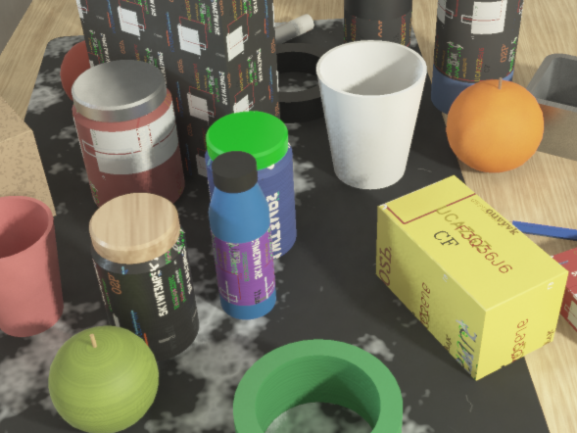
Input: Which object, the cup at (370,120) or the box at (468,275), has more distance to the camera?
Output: the cup
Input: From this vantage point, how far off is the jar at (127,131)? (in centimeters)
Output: 68.2 cm
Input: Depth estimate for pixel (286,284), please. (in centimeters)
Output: 67.6 cm
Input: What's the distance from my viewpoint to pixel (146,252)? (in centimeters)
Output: 55.4 cm
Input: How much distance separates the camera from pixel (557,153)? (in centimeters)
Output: 78.5 cm
